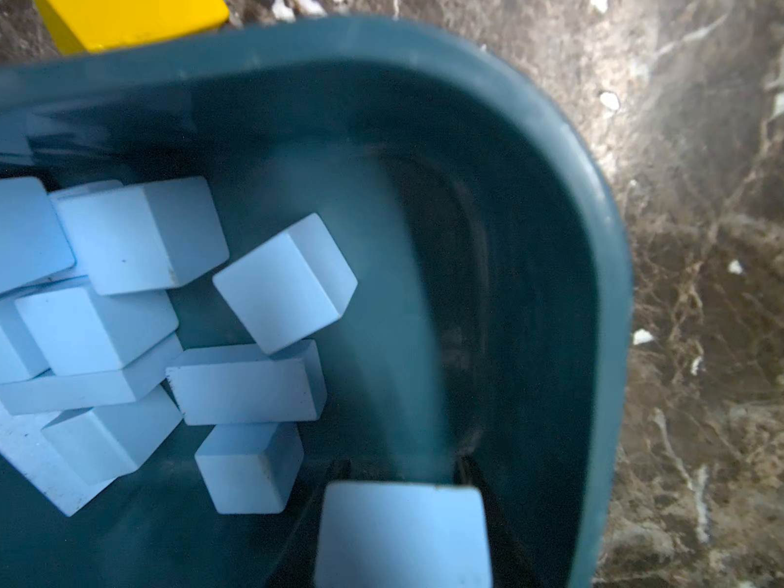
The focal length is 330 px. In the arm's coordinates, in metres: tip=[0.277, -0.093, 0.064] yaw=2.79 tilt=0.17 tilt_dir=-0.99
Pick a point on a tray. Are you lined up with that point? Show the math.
Tray: at (604, 305)
Spot straight below the gripper: (409, 369)
Offset right in the picture: about 0.039 m
Offset up in the picture: about 0.057 m
Picture right, in the arm's axes = (cos(yaw), sin(yaw)) = (cos(2.79), sin(2.79)) = (-0.939, 0.344)
Picture up, in the arm's axes = (-sin(yaw), cos(yaw)) = (-0.344, -0.939)
Move = offset right * picture right + offset up * picture up = 0.039 * (-0.939, 0.344) + 0.057 * (-0.344, -0.939) = (-0.056, -0.040) m
Goal = tip + move = (0.277, -0.093) + (-0.056, -0.040) = (0.221, -0.133) m
Distance to move = sqrt((-0.056)^2 + (-0.040)^2) = 0.069 m
Lined up (within 0.02 m)? 0.069 >= 0.02, so no
